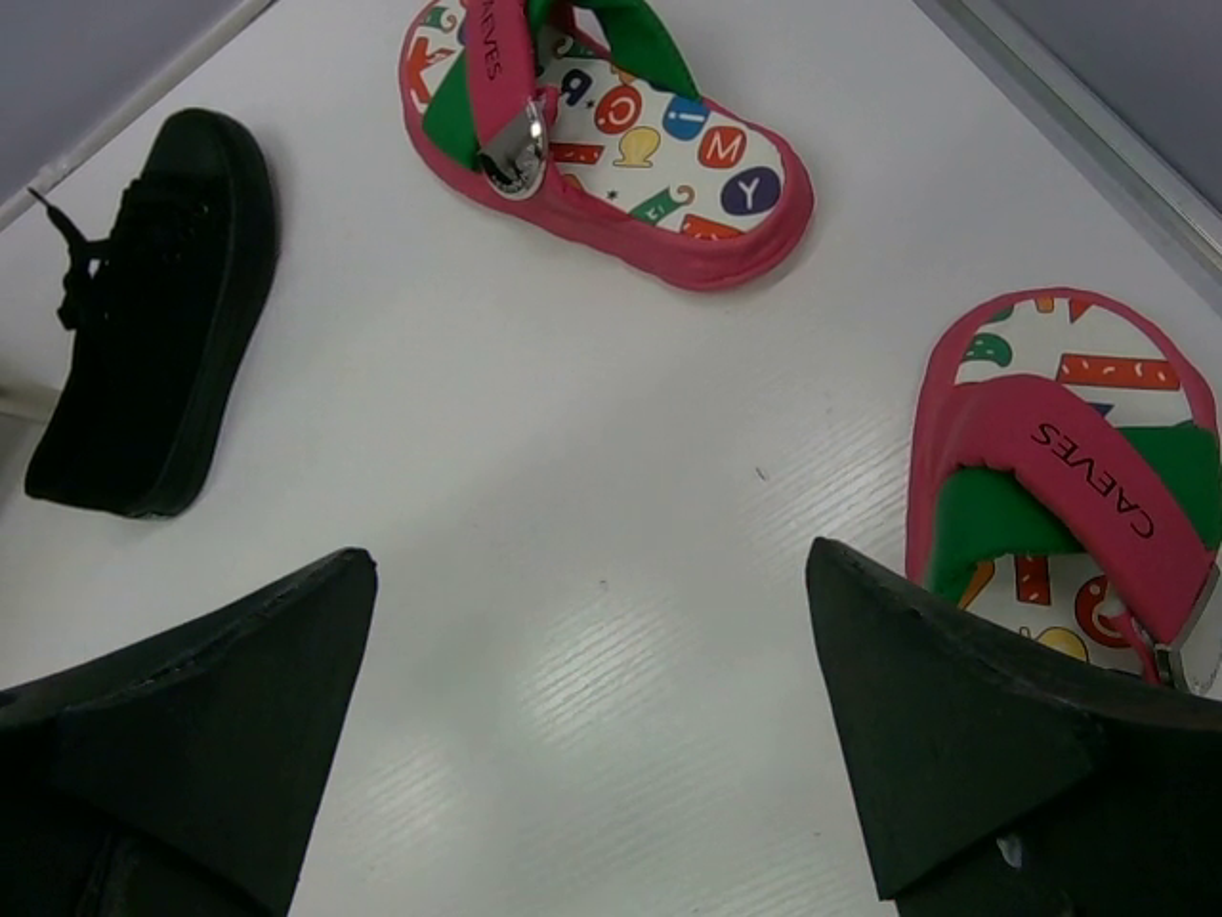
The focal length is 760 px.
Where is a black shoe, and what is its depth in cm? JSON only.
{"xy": [163, 300], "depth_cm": 41.8}
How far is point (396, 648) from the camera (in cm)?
38.7
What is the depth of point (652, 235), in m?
0.353
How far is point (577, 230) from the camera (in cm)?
38.2
